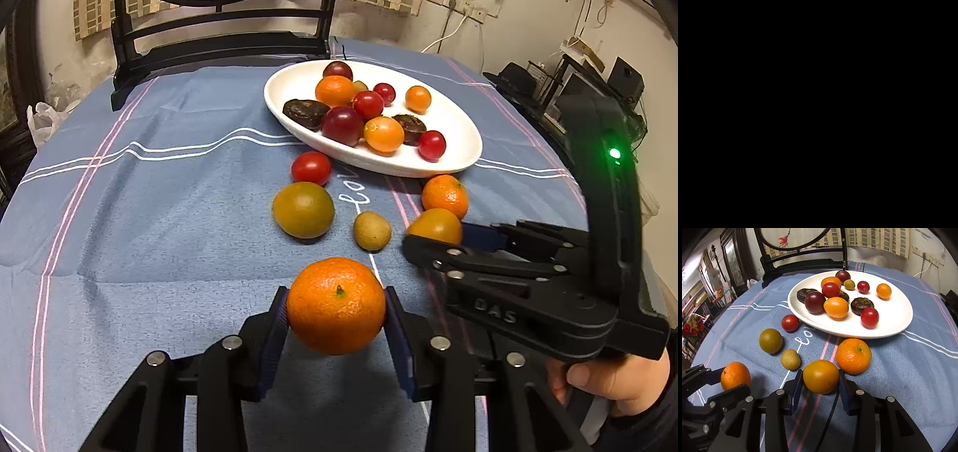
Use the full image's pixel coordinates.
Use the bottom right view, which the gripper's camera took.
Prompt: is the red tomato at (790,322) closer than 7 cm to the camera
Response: No.

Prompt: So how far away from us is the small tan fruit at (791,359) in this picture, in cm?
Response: That's 12.6 cm.

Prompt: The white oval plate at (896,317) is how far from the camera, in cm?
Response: Roughly 15.7 cm from the viewpoint.

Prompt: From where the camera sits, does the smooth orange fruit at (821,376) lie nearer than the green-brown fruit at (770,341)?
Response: Yes.

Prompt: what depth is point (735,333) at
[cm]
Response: The depth is 20.5 cm.

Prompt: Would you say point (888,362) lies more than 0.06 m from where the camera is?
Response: Yes.

